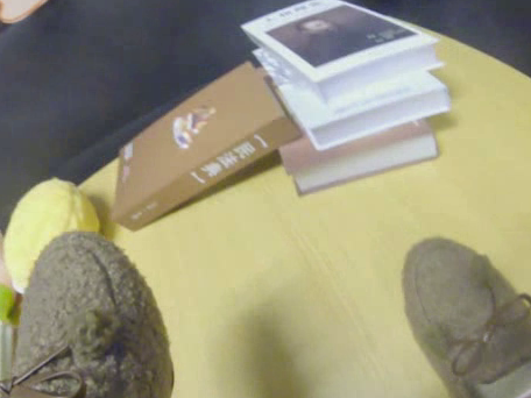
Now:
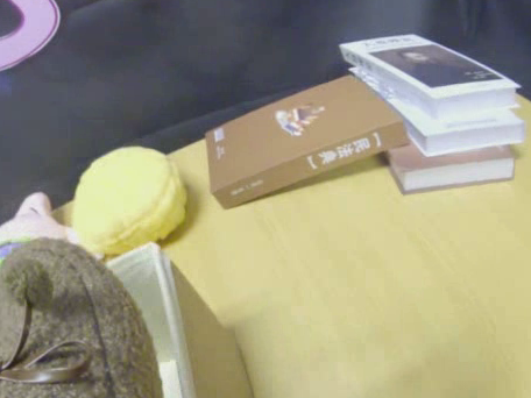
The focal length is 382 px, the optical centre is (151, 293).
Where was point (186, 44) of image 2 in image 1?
[96, 57]
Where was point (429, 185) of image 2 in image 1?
[330, 181]
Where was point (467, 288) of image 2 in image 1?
[363, 301]
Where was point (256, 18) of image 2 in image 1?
[158, 14]
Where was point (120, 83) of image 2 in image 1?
[45, 107]
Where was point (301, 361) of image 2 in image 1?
[187, 383]
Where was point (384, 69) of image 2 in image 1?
[277, 49]
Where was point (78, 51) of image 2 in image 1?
[0, 84]
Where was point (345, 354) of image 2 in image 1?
[225, 377]
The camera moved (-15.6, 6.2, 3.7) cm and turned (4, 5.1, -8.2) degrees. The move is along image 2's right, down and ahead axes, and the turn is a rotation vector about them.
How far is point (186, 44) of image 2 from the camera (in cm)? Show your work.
In image 1: (96, 57)
Lens distortion: too large to triangulate
Depth ≈ 59.1 cm
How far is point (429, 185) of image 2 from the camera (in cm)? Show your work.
In image 1: (330, 181)
Lens distortion: too large to triangulate
Depth ≈ 34.8 cm
